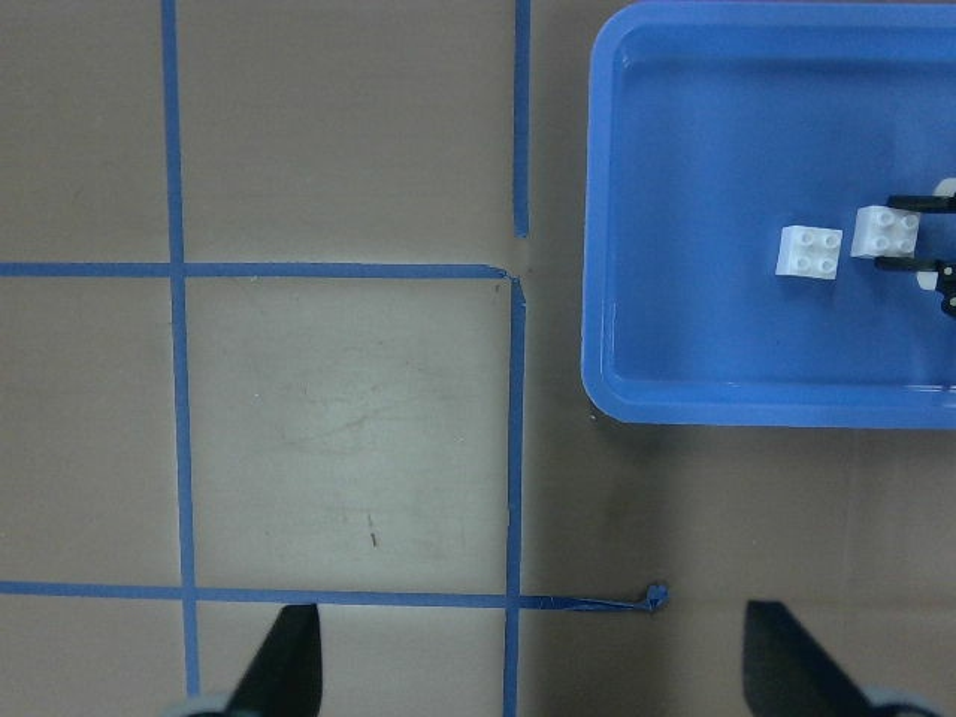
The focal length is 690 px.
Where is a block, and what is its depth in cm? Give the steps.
Pixel: (808, 247)
Edges: (780, 248), (839, 255)
Span in the image = √((839 − 780)² + (255 − 248)²) = 59 px
Physical span ≈ 3.7 cm
Depth = focal length × physical span / span in the image = 690 × 3.7 / 59 = 43.3 cm
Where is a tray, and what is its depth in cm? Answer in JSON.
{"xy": [749, 120], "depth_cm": 46.1}
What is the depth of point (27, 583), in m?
0.519
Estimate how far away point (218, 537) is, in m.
0.509
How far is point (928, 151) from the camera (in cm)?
46.0
